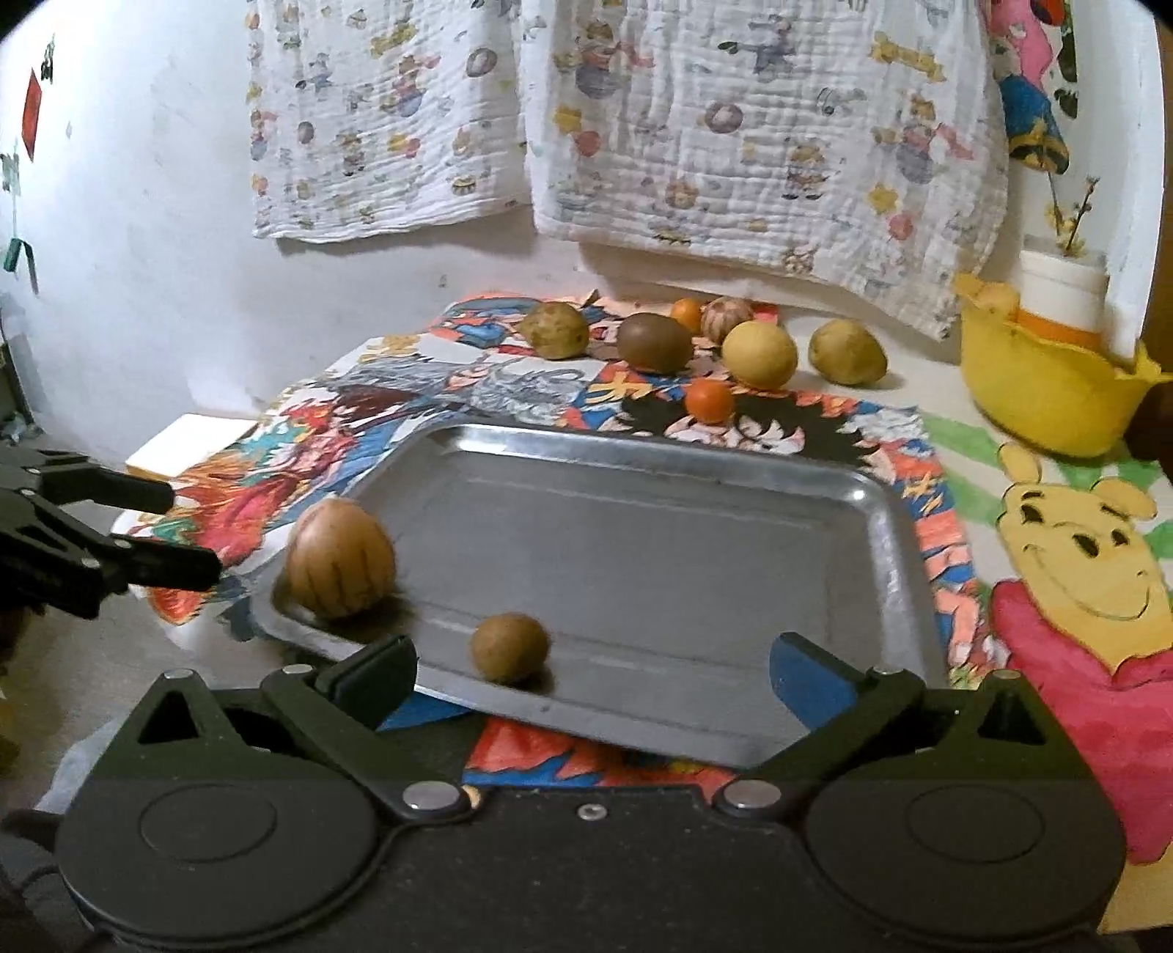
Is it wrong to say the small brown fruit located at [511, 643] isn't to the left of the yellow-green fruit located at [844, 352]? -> yes
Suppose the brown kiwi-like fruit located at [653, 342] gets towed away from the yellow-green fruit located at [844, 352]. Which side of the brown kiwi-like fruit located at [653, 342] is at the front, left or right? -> left
